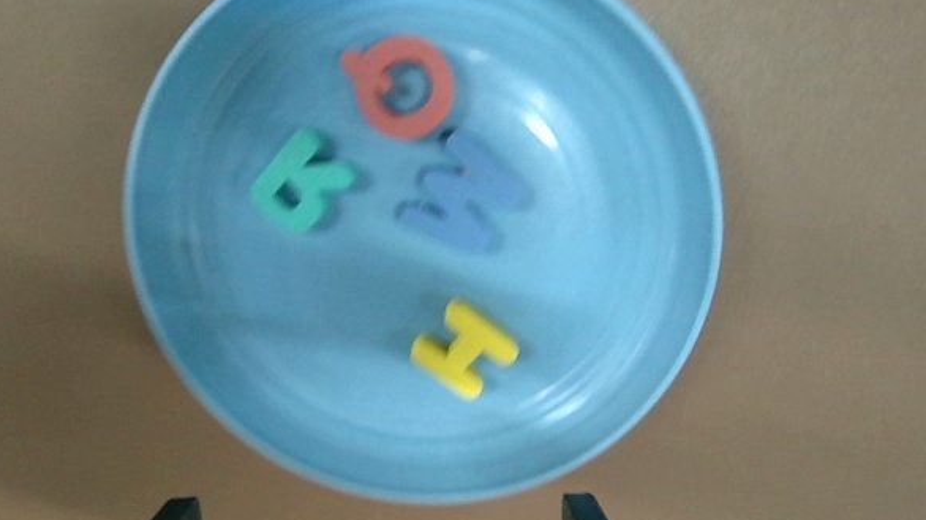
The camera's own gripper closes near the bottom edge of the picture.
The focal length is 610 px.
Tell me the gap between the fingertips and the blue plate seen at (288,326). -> 9.3 cm
